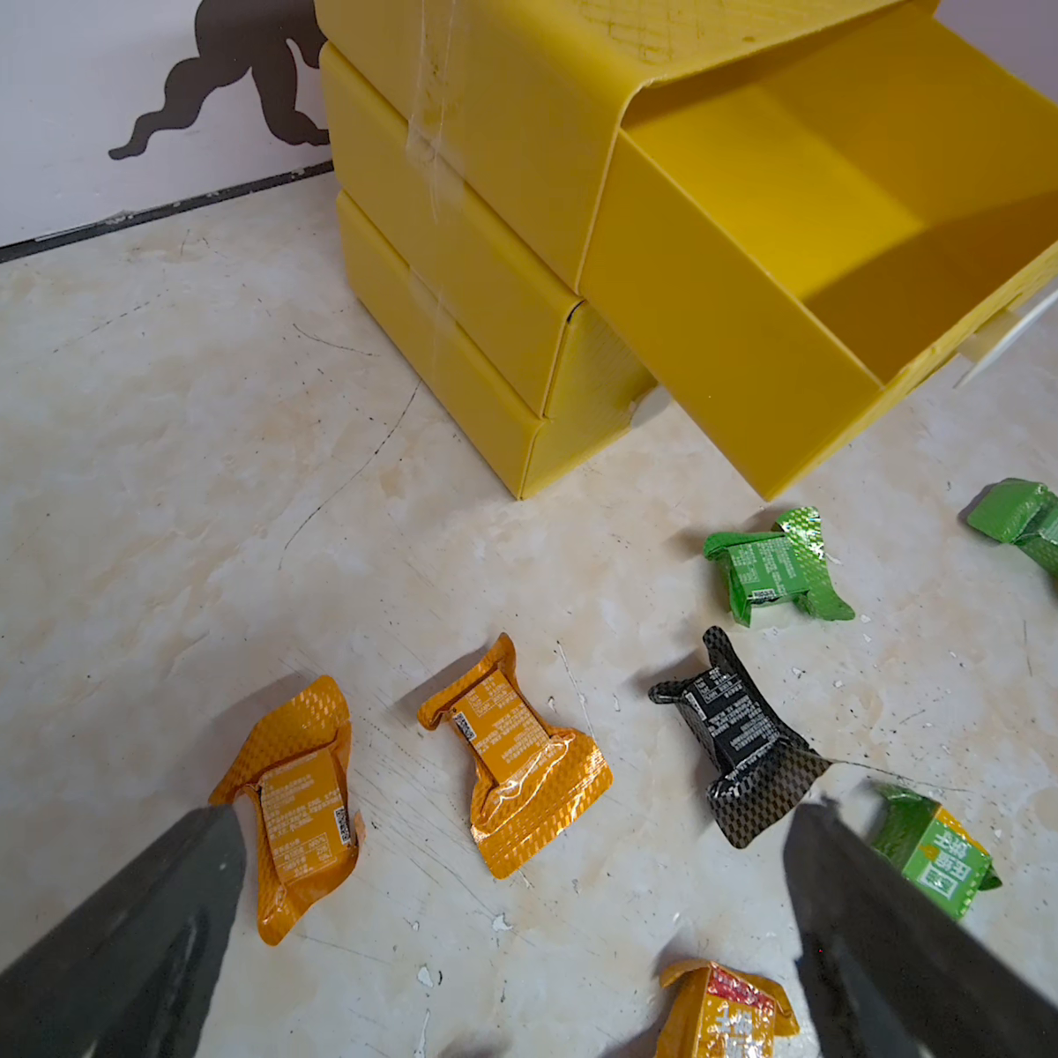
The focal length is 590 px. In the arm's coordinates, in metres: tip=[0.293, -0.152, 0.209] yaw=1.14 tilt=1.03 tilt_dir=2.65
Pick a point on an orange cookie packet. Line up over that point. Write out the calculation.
Orange cookie packet: pixel (542, 773)
Spot straight below the gripper: (455, 880)
Offset right in the picture: about 0.039 m
Offset up in the picture: about 0.041 m
Picture right, in the arm's axes = (cos(yaw), sin(yaw)) = (cos(1.14), sin(1.14)) = (0.418, 0.909)
Picture up, in the arm's axes = (-sin(yaw), cos(yaw)) = (-0.909, 0.418)
Move = offset right * picture right + offset up * picture up = 0.039 * (0.418, 0.909) + 0.041 * (-0.909, 0.418) = (-0.021, 0.053) m
Target = tip + move = (0.293, -0.152) + (-0.021, 0.053) = (0.272, -0.099) m
Length of the move = sqrt((-0.021)^2 + 0.053^2) = 0.057 m
Lined up to begin with (within 0.02 m)? 0.057 >= 0.02, so no
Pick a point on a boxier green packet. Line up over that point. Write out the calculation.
Boxier green packet: pixel (1018, 512)
Spot straight below the gripper: (455, 880)
Offset right in the picture: about 0.361 m
Offset up in the picture: about 0.192 m
Picture right, in the arm's axes = (cos(yaw), sin(yaw)) = (cos(1.14), sin(1.14)) = (0.418, 0.909)
Picture up, in the arm's axes = (-sin(yaw), cos(yaw)) = (-0.909, 0.418)
Move = offset right * picture right + offset up * picture up = 0.361 * (0.418, 0.909) + 0.192 * (-0.909, 0.418) = (-0.024, 0.408) m
Target = tip + move = (0.293, -0.152) + (-0.024, 0.408) = (0.269, 0.256) m
Length of the move = sqrt((-0.024)^2 + 0.408^2) = 0.409 m
Lined up to begin with (within 0.02 m)? 0.409 >= 0.02, so no
